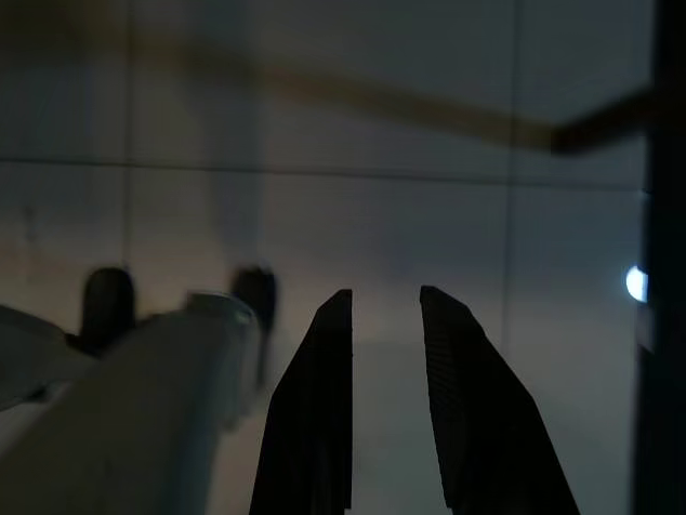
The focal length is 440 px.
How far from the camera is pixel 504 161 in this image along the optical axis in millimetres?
658

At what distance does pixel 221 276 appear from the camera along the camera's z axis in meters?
0.618

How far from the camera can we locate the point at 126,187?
0.615m

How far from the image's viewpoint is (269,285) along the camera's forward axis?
0.619 metres

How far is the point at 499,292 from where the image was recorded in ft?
2.144

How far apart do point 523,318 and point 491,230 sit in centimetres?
14.0

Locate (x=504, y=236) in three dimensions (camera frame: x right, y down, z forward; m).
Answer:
(0.242, -0.032, 0.654)

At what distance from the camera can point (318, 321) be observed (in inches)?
3.48

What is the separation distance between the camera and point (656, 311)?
26.75 inches

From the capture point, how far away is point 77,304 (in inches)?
23.50

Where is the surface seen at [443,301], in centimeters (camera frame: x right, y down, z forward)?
(2.2, 1.0, 9.6)

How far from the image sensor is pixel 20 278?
589 millimetres

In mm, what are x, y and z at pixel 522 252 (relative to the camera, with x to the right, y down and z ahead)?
(269, -7, 657)

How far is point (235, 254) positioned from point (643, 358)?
2.107 ft
